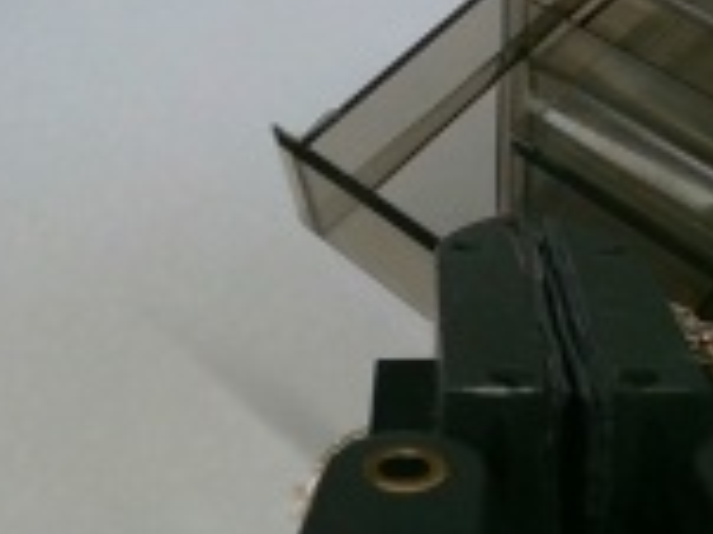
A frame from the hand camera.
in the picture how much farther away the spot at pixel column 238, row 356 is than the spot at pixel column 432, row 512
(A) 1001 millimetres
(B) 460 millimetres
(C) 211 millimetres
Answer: (C)
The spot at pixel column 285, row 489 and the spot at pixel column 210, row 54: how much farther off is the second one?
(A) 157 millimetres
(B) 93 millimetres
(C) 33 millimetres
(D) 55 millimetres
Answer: (B)
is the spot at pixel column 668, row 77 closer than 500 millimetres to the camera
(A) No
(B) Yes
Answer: (B)
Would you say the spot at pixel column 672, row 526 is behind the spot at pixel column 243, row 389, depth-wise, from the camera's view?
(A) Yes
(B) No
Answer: (B)
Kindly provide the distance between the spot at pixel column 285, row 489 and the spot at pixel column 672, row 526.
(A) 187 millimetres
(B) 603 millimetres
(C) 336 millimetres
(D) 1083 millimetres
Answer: (A)
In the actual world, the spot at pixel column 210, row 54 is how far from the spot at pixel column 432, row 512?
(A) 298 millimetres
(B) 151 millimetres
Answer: (A)
